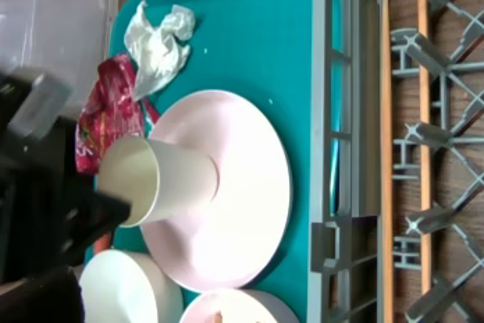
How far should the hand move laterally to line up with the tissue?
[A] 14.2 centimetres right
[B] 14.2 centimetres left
B
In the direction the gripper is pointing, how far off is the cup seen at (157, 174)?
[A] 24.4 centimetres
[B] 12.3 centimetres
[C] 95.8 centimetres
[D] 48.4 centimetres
A
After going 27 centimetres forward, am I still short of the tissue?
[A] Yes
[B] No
A
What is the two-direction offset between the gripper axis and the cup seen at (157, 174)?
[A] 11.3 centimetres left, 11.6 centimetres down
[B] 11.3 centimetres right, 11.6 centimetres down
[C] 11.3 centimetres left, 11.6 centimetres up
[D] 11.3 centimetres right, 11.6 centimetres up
A
